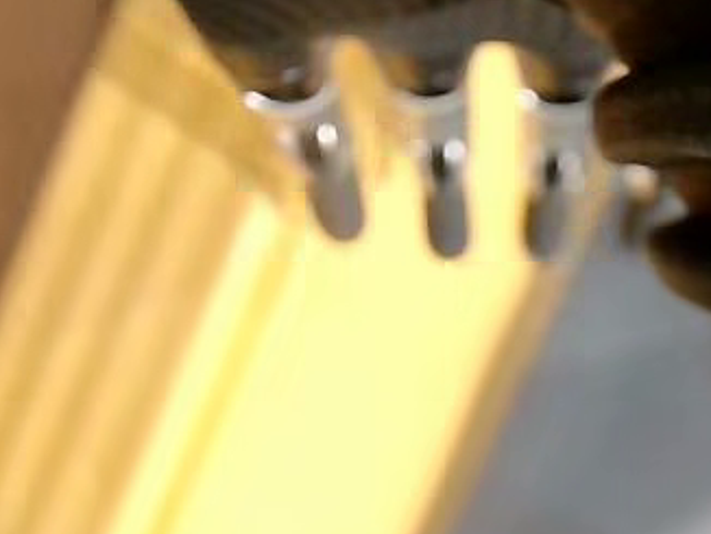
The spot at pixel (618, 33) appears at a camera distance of 7.3 cm.
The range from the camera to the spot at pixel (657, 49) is 6.7 cm.
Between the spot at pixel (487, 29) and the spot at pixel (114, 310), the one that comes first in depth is the spot at pixel (487, 29).
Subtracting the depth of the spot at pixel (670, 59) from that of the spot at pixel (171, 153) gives 6.5 cm.
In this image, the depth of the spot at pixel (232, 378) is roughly 14.3 cm.
